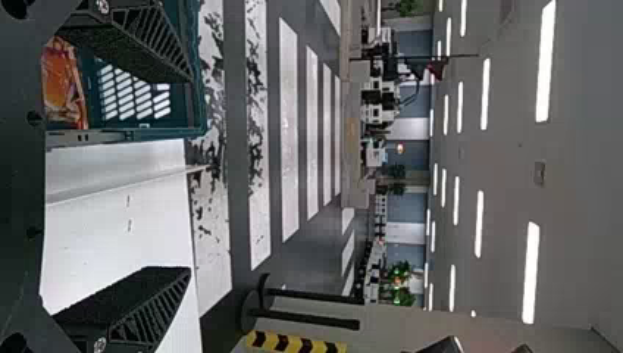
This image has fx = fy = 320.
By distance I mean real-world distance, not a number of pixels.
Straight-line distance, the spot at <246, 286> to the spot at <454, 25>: 904cm.
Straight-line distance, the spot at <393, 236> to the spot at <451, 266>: 545cm.
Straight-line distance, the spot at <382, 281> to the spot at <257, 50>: 912cm.
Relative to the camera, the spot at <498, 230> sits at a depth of 487cm.
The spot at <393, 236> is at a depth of 1385cm.
